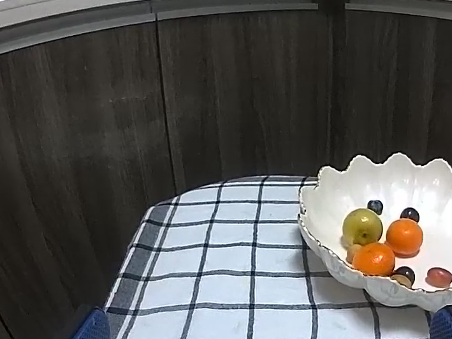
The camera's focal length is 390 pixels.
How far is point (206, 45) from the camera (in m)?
0.665
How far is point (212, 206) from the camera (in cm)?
56.4
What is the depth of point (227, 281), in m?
0.425
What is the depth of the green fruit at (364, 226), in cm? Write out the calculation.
Actual size: about 4.8 cm
Edges: (342, 226), (382, 226)
Size in pixels = 382 - 342 = 40 px
Depth = focal length * actual size / size in pixels = 390 * 4.8 / 40 = 46.8 cm
